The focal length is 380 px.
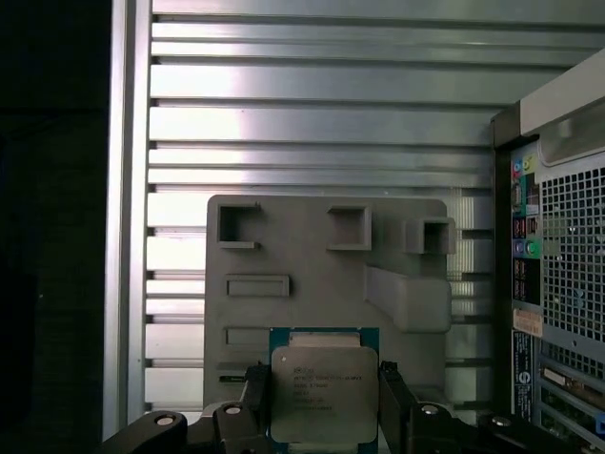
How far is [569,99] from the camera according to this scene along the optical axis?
249 millimetres

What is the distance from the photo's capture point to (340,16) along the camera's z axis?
35.8 cm

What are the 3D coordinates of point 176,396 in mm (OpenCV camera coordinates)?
(-114, 154, 339)

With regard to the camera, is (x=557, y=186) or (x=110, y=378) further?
(x=110, y=378)

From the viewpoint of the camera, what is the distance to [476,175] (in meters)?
0.36

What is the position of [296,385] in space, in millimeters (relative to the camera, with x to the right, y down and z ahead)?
(-2, 62, 148)

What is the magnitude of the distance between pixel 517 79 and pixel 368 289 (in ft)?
0.81

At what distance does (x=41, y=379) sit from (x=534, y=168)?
1391 mm

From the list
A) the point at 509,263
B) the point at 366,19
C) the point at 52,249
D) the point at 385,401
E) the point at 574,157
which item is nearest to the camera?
the point at 385,401

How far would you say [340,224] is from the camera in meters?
0.34

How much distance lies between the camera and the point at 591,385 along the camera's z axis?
0.26m

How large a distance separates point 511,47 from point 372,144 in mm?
165

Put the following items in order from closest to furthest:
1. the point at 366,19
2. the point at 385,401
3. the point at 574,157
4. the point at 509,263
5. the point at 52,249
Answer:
the point at 385,401 < the point at 574,157 < the point at 509,263 < the point at 366,19 < the point at 52,249

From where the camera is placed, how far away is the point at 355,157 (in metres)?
0.35

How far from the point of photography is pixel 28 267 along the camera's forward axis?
3.787ft

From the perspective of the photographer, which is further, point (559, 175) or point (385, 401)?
point (559, 175)

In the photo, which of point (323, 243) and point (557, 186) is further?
point (323, 243)

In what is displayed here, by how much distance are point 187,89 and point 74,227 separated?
102.3cm

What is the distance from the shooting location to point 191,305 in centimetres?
34.3

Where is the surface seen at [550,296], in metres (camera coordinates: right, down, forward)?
(0.189, 0.053, 0.286)

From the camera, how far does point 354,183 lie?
0.35m

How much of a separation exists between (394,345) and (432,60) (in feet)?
0.88

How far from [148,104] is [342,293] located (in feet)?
0.82
